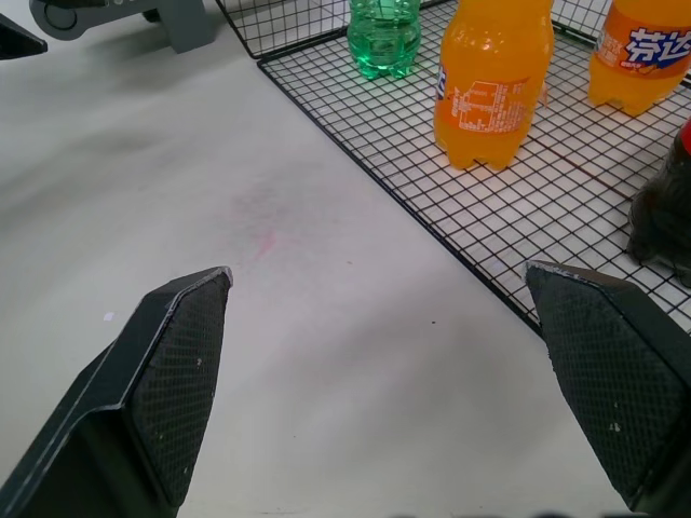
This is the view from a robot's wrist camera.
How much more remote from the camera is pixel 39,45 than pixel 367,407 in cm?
Close to 3.6 centimeters.
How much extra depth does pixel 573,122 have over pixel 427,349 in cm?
By about 10.3 centimeters.
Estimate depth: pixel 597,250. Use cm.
Approximately 23.0 centimeters.
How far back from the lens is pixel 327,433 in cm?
Roughly 17.9 centimeters from the viewpoint.
